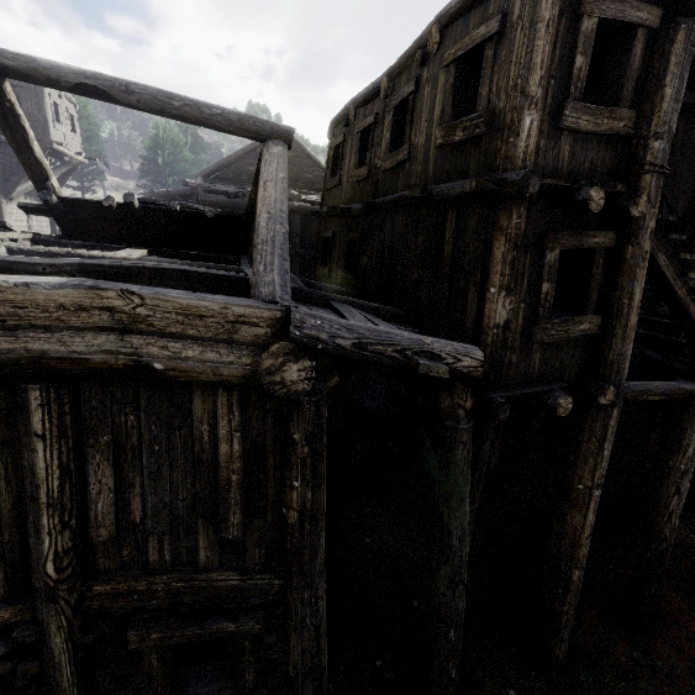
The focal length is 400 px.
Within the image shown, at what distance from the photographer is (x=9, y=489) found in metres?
3.69

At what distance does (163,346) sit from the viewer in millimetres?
3710

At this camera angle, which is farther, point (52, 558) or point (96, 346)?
point (52, 558)

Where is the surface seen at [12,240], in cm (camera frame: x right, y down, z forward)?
(-664, -215, 782)

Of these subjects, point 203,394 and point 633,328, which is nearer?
point 203,394

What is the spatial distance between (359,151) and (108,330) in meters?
8.52

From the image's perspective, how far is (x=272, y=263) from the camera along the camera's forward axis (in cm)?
466

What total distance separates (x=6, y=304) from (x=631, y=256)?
292 inches

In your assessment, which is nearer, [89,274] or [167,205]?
[89,274]

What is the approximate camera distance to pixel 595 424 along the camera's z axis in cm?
623

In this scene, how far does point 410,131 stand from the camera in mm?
7353

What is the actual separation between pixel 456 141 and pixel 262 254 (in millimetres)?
3505

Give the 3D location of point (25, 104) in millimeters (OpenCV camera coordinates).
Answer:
(-14127, -10698, 17001)

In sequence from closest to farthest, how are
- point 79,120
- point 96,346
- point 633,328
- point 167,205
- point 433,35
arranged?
point 96,346, point 633,328, point 433,35, point 167,205, point 79,120

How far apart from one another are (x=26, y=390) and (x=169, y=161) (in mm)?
37451

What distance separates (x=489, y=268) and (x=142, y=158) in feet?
125

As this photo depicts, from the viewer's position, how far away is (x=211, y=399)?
401 cm

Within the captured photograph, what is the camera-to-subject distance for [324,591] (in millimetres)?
4946

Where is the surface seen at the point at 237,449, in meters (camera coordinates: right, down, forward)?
(-1.13, 1.04, 4.13)

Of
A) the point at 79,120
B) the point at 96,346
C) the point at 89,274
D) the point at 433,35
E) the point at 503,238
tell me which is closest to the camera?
the point at 96,346

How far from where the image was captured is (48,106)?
17.4 metres

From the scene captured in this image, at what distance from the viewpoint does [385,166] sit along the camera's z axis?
8.28 m

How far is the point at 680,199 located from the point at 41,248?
13.2 m
